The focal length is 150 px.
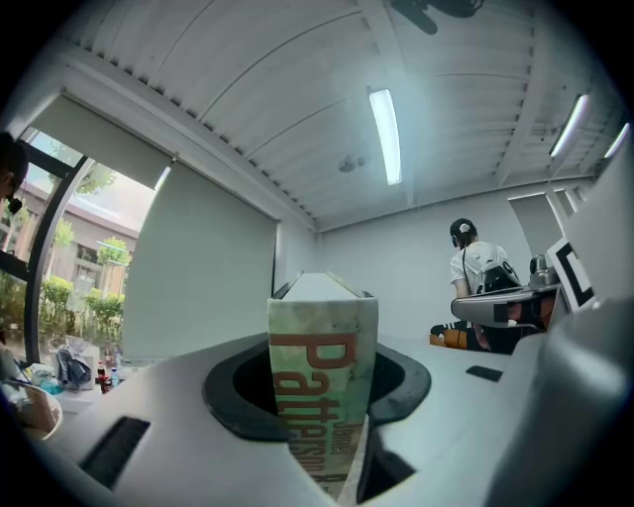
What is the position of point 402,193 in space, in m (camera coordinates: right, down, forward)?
(1.569, -1.130, 2.427)

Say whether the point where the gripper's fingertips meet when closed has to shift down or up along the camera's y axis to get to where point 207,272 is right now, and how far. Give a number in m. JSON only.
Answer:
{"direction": "down", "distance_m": 0.137}

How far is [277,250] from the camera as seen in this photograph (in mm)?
2421

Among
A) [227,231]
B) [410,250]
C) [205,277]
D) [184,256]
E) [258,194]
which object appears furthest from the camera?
[410,250]

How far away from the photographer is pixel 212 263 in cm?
143.3

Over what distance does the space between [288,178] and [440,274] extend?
9.839 ft

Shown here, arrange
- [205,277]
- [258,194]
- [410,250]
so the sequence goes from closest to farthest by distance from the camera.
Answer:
[205,277] → [258,194] → [410,250]

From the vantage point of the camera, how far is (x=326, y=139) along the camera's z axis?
1.526 m

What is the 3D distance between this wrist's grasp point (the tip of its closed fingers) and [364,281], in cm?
282.9

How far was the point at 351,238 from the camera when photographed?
310.7 centimetres

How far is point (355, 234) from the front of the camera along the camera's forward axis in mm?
3090

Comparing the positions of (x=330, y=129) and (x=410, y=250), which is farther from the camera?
(x=410, y=250)

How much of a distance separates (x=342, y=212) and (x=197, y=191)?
2524 millimetres

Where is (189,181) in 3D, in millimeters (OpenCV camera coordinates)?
(-1422, -817, 1269)

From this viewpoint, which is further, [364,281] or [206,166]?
[364,281]

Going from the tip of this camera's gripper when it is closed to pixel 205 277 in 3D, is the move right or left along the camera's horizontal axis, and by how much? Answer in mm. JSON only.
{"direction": "left", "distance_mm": 1164}

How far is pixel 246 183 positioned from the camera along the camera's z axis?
182.7cm

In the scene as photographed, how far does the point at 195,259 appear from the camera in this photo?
1.270 meters

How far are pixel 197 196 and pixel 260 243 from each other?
1.045 meters

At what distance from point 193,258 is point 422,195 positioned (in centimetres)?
362.7

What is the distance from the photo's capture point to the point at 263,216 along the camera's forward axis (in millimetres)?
2298

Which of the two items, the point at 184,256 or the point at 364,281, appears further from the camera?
the point at 364,281

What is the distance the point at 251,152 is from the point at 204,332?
2150 mm

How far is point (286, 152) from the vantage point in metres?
1.674

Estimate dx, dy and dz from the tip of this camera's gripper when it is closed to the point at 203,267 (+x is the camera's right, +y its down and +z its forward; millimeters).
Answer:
(-1186, 82, 1221)

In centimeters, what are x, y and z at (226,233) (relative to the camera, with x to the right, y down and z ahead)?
(-111.2, -26.5, 165.6)

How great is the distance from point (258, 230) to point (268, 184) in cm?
70.6
